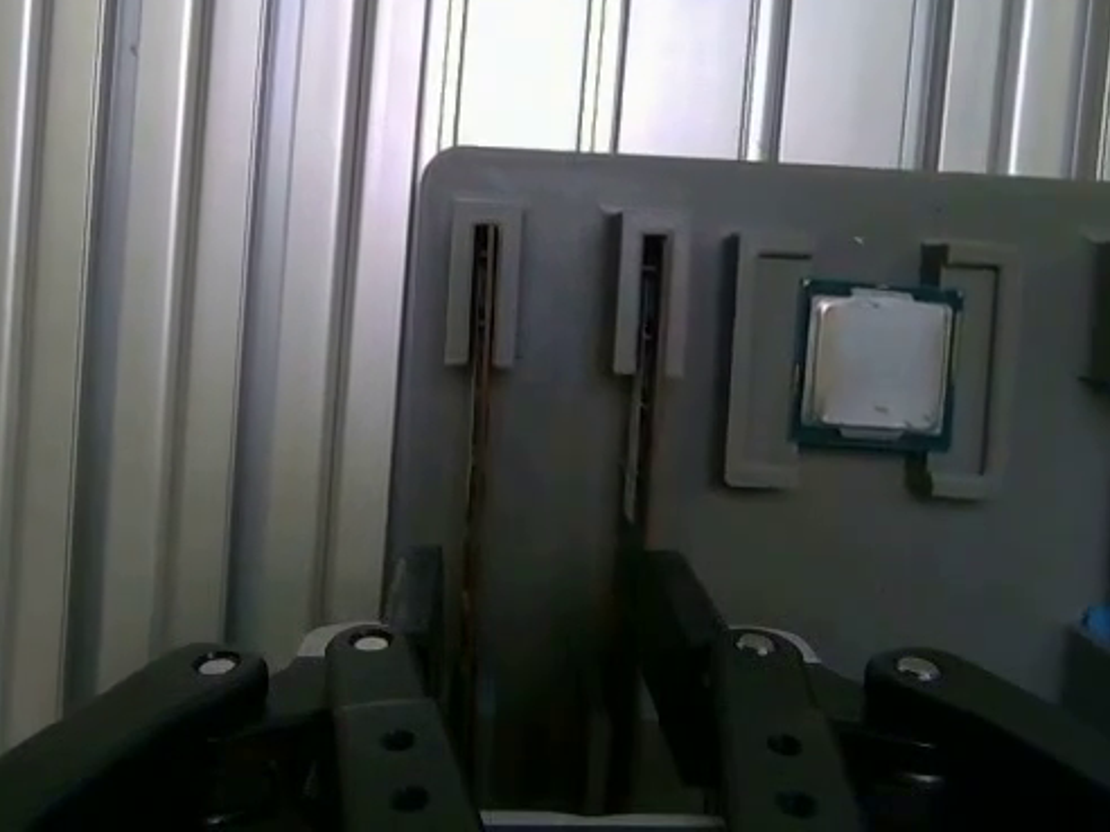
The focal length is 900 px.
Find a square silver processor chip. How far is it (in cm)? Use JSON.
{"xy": [876, 352], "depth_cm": 19.7}
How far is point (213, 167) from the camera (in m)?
0.22
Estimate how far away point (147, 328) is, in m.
0.22
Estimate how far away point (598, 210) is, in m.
0.21
